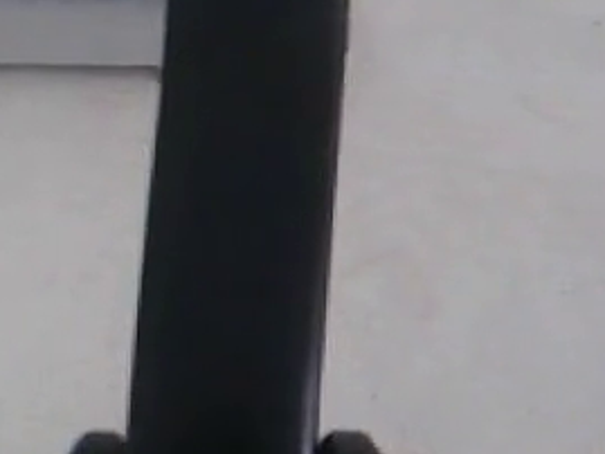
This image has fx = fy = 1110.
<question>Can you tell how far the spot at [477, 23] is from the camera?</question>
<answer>19.8 cm.</answer>
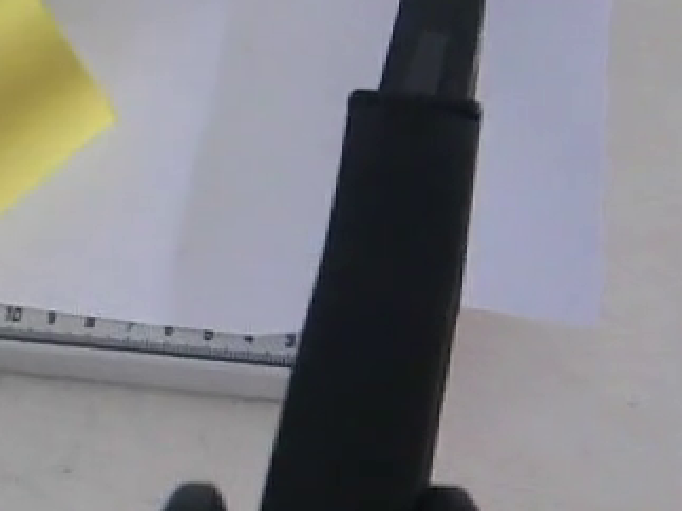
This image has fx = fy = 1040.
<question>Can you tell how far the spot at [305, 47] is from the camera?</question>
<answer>26.5 cm.</answer>
